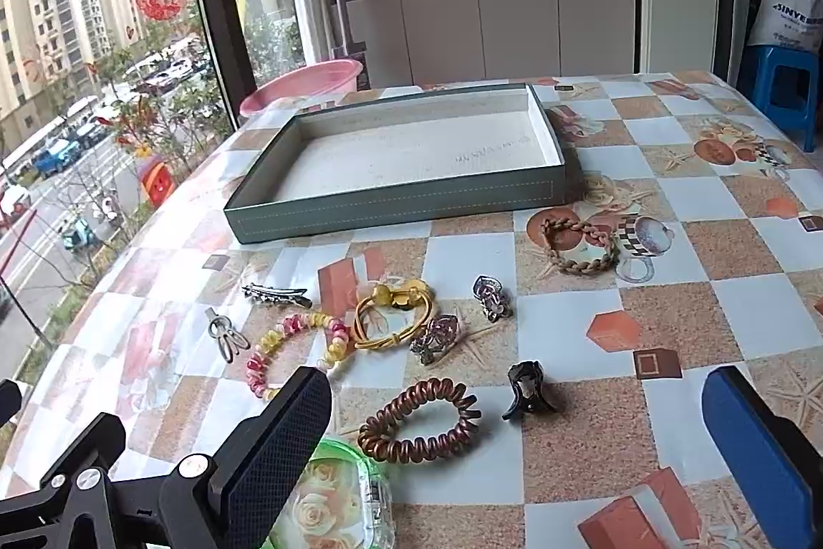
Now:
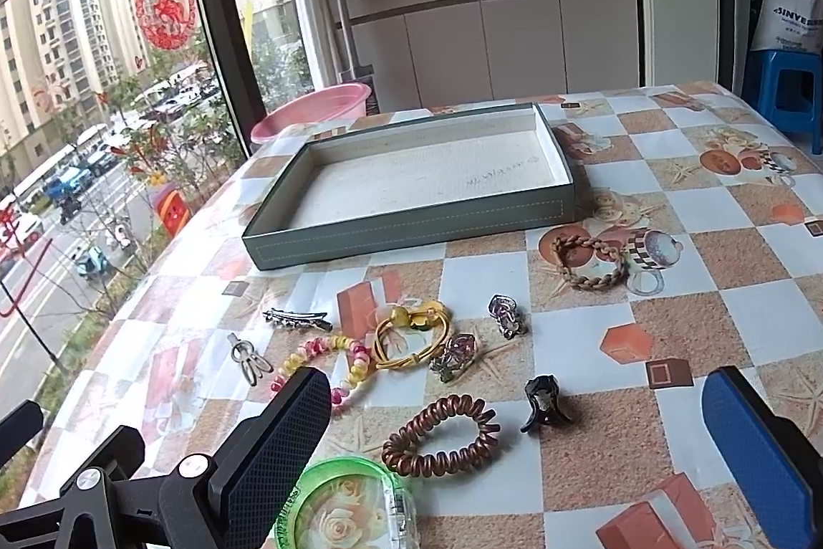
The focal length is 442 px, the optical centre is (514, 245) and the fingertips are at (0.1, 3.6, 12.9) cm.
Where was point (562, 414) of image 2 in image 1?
[545, 402]
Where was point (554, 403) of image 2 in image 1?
[537, 390]
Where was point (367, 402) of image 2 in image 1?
[344, 382]
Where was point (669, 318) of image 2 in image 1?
[658, 306]
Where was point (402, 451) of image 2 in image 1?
[379, 435]
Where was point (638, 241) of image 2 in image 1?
[629, 226]
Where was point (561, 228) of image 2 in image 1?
[550, 210]
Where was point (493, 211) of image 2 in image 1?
[481, 190]
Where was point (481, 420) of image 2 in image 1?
[462, 405]
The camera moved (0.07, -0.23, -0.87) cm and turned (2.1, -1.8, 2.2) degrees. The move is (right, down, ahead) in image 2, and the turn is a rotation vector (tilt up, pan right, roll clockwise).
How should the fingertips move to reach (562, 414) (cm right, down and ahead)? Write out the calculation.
Match in image 1: (545, 402)
Lens distortion: small
Corrected for the turn = (545, 402) rotated by (-2.1, 1.8, -2.2) degrees = (566, 419)
Disparity in y = 419 - 414 = 5 px, too small to triangulate
Depth by eye ≈ 21.3 cm
Right of the camera ≈ 2.4 cm
Down from the camera ≈ 8.6 cm
From the fingertips = (right, down, depth) - fingertips = (2.4, 8.6, 21.3) - (0.1, 3.6, 12.9) = (2.3, 5.0, 8.4) cm
Between the fingers? no
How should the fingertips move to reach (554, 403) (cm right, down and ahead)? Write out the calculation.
Match in image 1: (537, 390)
Lens distortion: small
Corrected for the turn = (537, 390) rotated by (-2.1, 1.8, -2.2) degrees = (557, 407)
Disparity in y = 407 - 403 = 4 px, too small to triangulate
Depth by eye ≈ 21.5 cm
Right of the camera ≈ 2.0 cm
Down from the camera ≈ 8.0 cm
From the fingertips = (right, down, depth) - fingertips = (2.0, 8.0, 21.5) - (0.1, 3.6, 12.9) = (1.9, 4.4, 8.6) cm
Between the fingers? no
